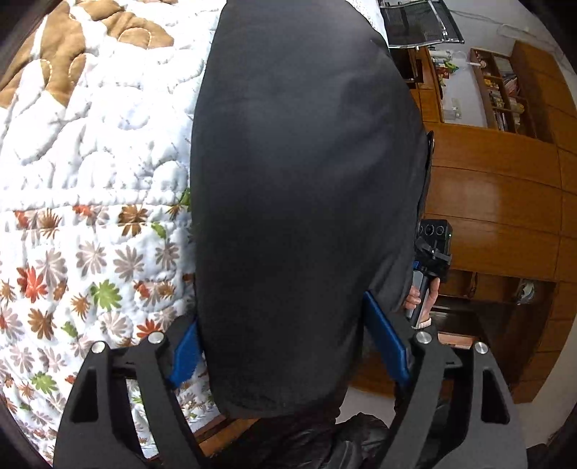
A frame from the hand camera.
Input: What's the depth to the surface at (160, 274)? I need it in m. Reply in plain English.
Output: Approximately 0.084 m.
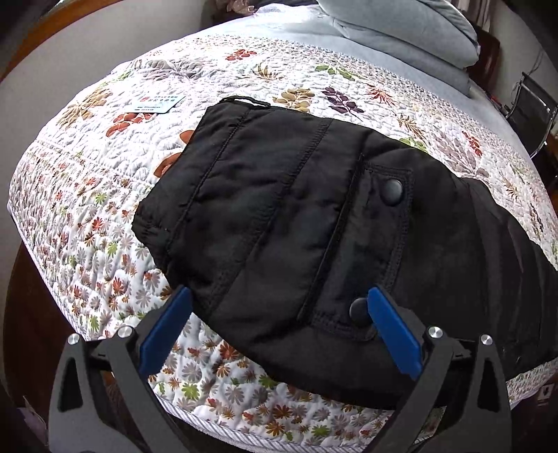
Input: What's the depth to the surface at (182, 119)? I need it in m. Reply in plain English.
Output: Approximately 0.212 m.
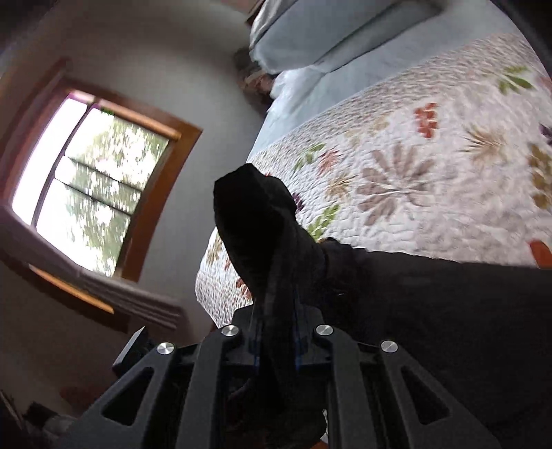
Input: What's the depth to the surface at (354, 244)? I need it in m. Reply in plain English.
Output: Approximately 0.343 m.
